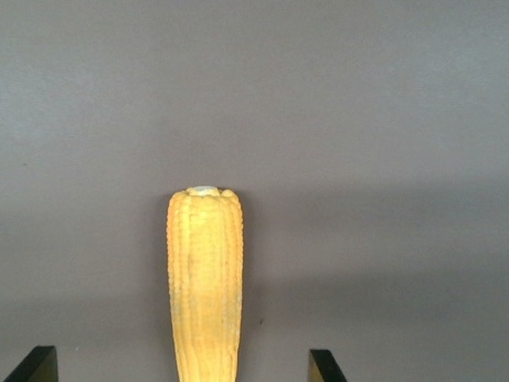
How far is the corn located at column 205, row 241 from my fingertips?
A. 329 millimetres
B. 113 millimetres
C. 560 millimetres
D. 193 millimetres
B. 113 millimetres
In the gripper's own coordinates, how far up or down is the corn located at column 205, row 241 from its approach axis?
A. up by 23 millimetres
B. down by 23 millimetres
A. up by 23 millimetres
